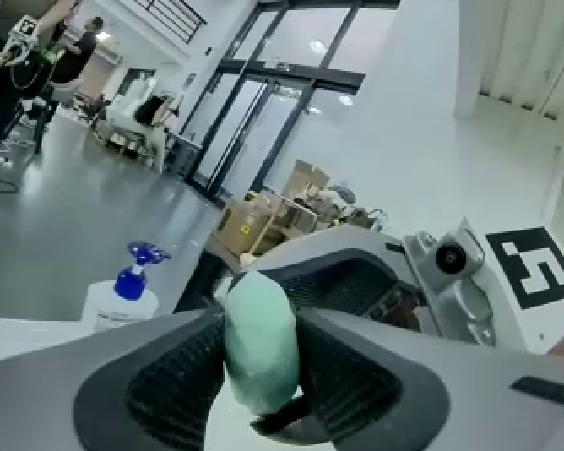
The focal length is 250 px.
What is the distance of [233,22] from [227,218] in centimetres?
424.7

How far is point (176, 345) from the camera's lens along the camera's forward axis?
0.08 metres

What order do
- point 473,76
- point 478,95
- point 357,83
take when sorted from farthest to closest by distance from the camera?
point 357,83 → point 478,95 → point 473,76

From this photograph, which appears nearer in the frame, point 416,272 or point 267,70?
point 416,272

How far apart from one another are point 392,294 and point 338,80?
362.6cm

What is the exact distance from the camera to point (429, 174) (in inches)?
89.23

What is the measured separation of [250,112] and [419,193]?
2853mm

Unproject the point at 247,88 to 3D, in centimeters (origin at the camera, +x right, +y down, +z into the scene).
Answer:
(-58.2, -239.0, 401.1)

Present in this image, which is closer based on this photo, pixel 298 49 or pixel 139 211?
pixel 139 211

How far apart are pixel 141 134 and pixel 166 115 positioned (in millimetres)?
611

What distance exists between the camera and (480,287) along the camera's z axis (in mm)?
139

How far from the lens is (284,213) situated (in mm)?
2535

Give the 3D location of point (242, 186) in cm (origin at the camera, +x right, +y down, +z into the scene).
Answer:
(-59.4, -57.9, 376.0)

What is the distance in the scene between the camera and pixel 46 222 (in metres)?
1.09

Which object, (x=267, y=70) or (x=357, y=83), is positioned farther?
(x=267, y=70)

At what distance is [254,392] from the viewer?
101mm

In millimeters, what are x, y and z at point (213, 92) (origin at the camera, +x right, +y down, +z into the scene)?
(-1316, -2588, 4395)

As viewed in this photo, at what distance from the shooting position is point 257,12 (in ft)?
13.64

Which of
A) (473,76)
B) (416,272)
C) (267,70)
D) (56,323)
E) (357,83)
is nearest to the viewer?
(416,272)

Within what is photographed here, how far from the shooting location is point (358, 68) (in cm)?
302.8

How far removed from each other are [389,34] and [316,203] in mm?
2435

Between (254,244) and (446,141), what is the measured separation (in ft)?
7.00

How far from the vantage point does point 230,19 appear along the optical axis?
4080mm
